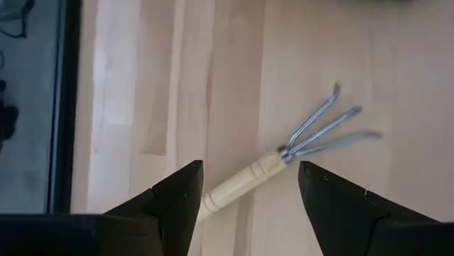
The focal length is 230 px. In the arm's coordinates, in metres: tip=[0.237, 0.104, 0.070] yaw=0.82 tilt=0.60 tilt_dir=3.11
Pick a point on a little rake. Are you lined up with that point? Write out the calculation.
Little rake: at (265, 168)
Where the gripper would land if lowered straight down: (282, 162)
Offset right in the image ~ -0.012 m
Offset up in the image ~ -0.005 m
Image right, in the arm's axes = (cos(yaw), sin(yaw)) = (cos(0.82), sin(0.82)) = (0.682, 0.731)
Image up, in the arm's axes = (-sin(yaw), cos(yaw)) = (-0.731, 0.682)
Move = offset right * image right + offset up * image up = -0.012 * (0.682, 0.731) + (-0.005) * (-0.731, 0.682) = (-0.005, -0.012) m
New position = tip + move = (0.237, 0.104) + (-0.005, -0.012) = (0.232, 0.092) m
Length of the move = sqrt((-0.005)**2 + (-0.012)**2) = 0.013 m
Lined up (within 0.02 m)? 0.013 < 0.02, so yes
